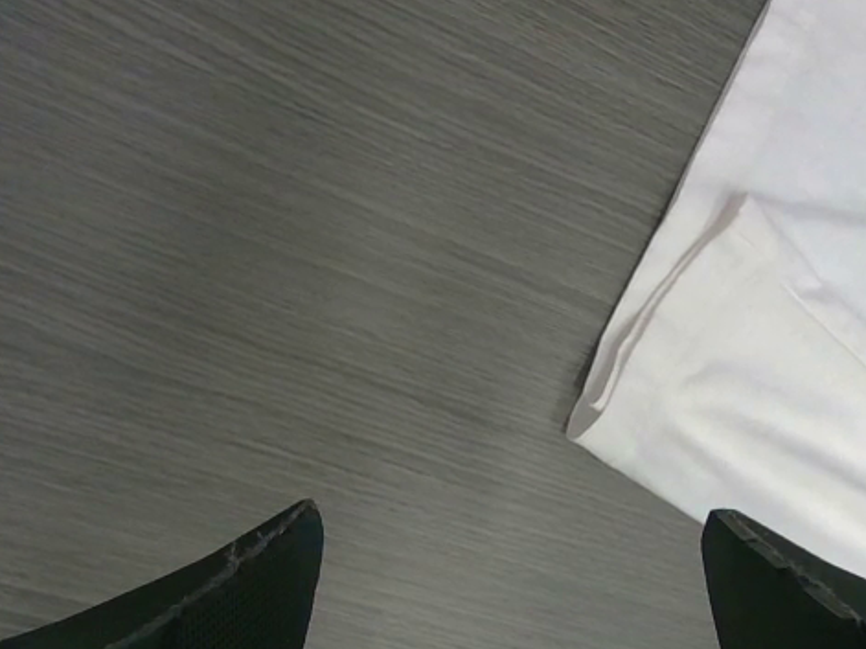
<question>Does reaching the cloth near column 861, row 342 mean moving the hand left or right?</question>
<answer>right</answer>
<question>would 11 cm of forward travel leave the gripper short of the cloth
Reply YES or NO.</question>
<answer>YES</answer>
